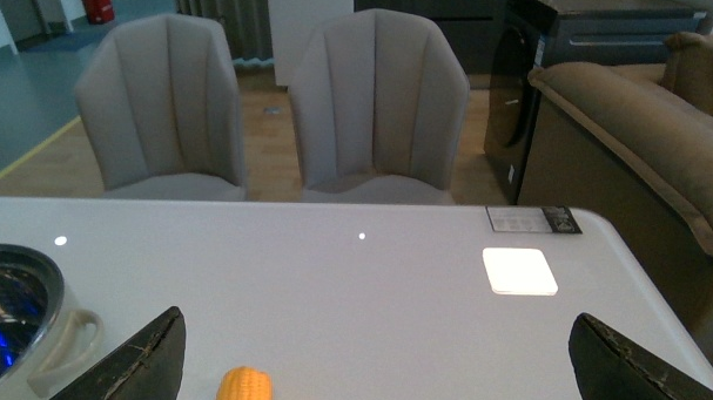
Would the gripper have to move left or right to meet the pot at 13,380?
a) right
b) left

b

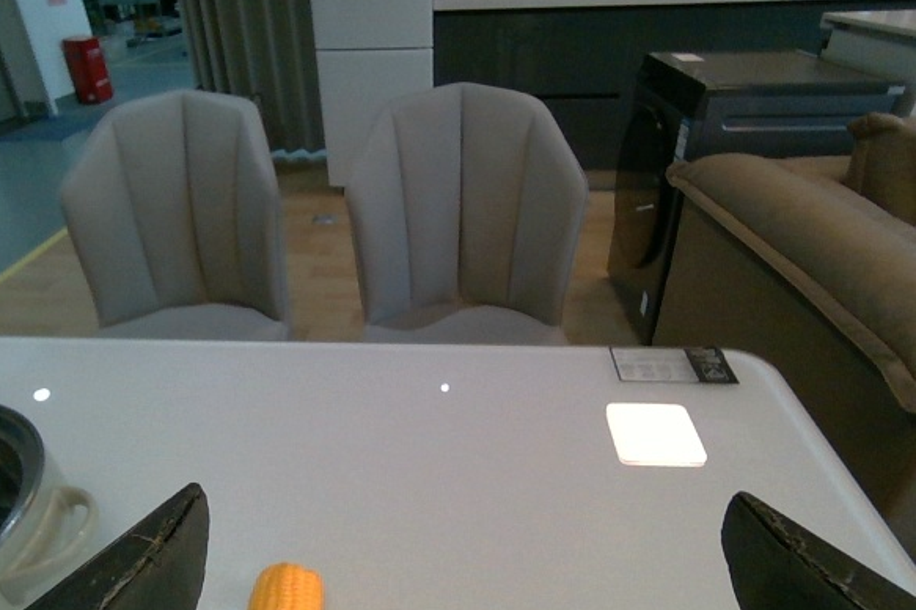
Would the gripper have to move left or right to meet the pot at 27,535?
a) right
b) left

b

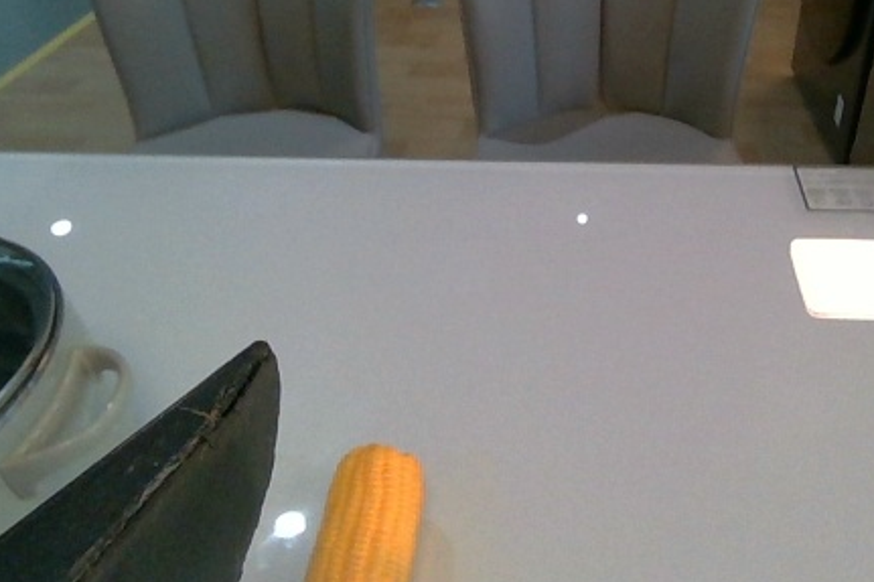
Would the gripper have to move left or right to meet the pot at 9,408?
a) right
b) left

b

